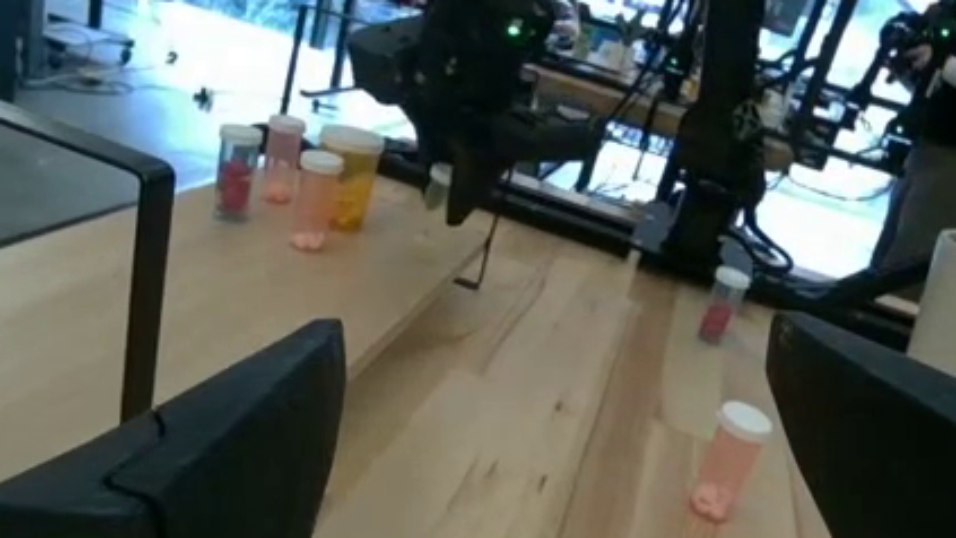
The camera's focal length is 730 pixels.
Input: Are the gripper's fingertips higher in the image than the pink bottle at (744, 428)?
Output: yes
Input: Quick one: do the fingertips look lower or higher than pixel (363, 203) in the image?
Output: lower
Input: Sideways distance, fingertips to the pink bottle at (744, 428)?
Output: right by 123 mm
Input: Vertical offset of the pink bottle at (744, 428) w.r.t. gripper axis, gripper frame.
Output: down by 176 mm
